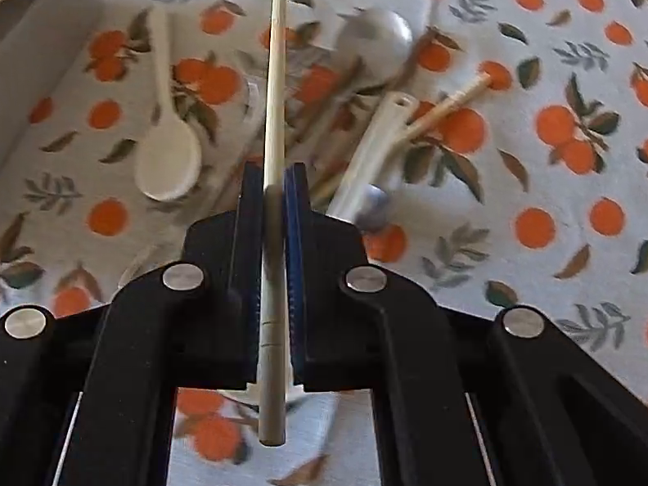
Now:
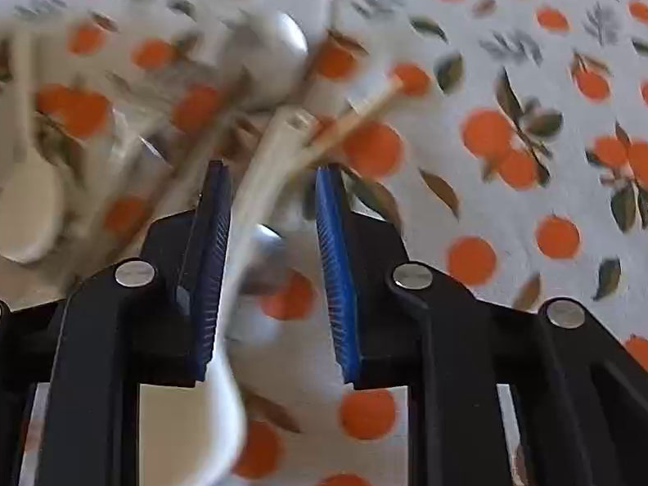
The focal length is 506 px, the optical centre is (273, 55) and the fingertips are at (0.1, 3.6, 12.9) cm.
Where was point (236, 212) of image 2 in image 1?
[349, 174]
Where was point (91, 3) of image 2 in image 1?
out of view
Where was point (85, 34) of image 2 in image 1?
[215, 16]
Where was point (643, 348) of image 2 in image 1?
out of view
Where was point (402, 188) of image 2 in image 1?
[484, 163]
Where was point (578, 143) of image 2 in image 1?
[631, 141]
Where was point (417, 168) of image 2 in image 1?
[497, 148]
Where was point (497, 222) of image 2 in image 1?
[558, 200]
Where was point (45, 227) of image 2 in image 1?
[186, 175]
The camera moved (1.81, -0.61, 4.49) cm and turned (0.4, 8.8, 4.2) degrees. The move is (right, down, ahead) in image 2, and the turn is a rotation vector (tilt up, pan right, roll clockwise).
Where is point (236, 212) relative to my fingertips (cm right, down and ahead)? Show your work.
Same point in image 1: (349, 174)
Lens distortion: too large to triangulate
Estimated depth: about 18.9 cm
Right of the camera: about -1.4 cm
Down from the camera: about 6.1 cm
Offset = (right, down, depth) - fingertips = (-1.4, 6.1, 18.9) - (0.1, 3.6, 12.9) = (-1.5, 2.5, 6.0) cm
Between the fingers? no
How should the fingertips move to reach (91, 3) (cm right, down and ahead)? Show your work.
Same point in image 1: out of view, so can't triangulate
Estimated depth: about 29.1 cm
Right of the camera: about -11.0 cm
Down from the camera: about -3.1 cm
Offset = (right, down, depth) - fingertips = (-11.0, -3.1, 29.1) - (0.1, 3.6, 12.9) = (-11.1, -6.7, 16.2) cm
Between the fingers? no
